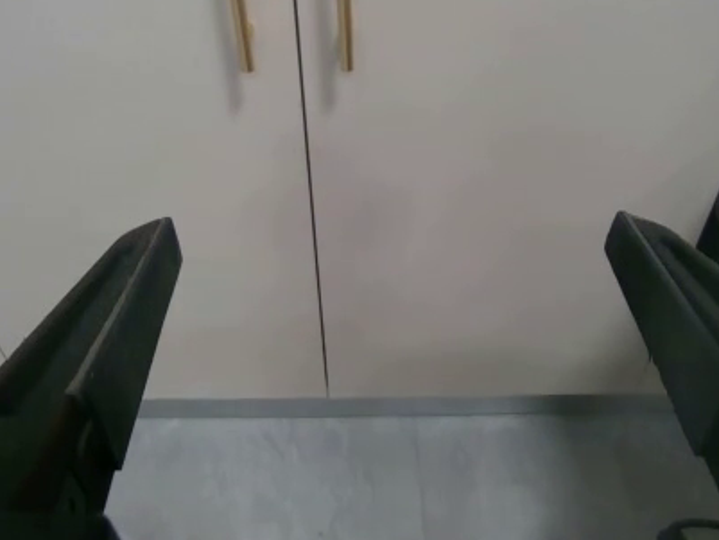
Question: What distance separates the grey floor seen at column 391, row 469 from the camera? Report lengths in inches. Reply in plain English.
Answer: From the viewpoint of this photo, the grey floor seen at column 391, row 469 is 30.8 in away.

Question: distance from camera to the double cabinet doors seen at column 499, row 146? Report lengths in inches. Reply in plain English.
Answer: The double cabinet doors seen at column 499, row 146 lies at roughly 20.4 in from the camera.

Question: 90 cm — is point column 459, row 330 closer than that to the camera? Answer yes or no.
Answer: Yes

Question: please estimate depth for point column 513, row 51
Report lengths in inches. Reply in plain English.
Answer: Measured from the camera, point column 513, row 51 is 18.2 in away.

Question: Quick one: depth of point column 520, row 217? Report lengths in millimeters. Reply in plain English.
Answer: In camera coordinates, point column 520, row 217 has a depth of 571 mm.

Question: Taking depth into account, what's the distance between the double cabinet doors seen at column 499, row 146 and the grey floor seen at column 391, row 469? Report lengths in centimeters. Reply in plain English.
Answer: Measured in 3D, the distance from the double cabinet doors seen at column 499, row 146 to the grey floor seen at column 391, row 469 is 46.6 cm.

